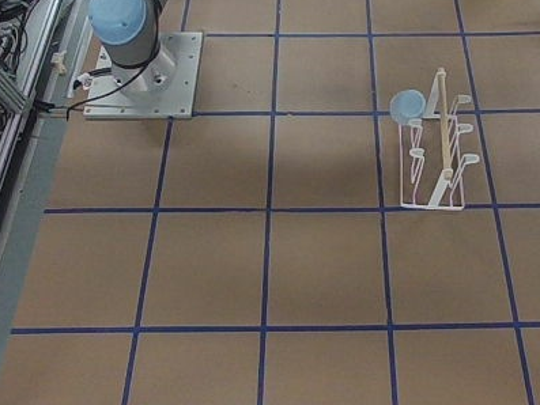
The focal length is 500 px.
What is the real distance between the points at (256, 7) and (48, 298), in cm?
83.9
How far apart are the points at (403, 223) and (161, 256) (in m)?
0.499
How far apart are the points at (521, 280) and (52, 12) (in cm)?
216.8
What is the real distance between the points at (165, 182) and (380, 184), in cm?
46.8
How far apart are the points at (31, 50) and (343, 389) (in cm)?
193.2
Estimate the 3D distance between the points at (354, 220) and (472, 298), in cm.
27.4
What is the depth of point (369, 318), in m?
0.951
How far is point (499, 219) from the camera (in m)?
1.048
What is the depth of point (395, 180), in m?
1.090
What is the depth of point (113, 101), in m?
1.180
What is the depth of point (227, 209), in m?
1.061
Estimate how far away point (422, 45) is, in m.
1.277
